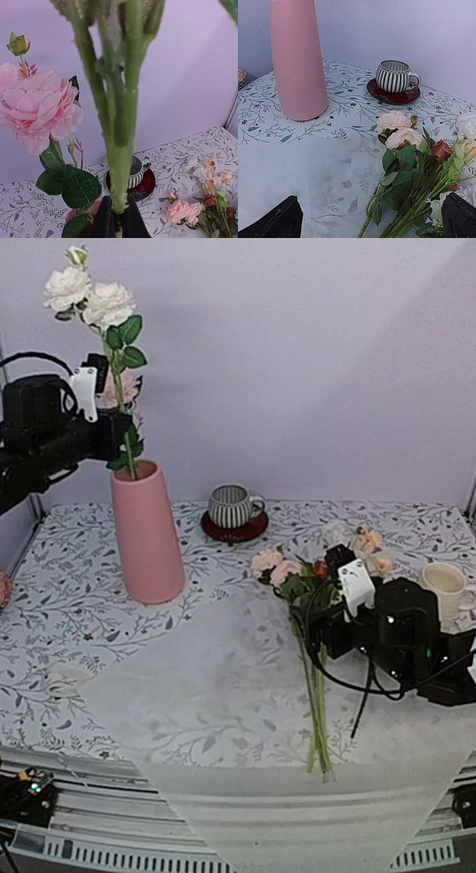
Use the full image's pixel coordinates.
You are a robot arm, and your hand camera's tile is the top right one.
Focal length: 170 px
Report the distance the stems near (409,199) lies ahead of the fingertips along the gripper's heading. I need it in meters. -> 0.093 m along the approach axis.
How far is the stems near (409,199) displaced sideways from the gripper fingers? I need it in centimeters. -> It comes to 5.7 cm right.
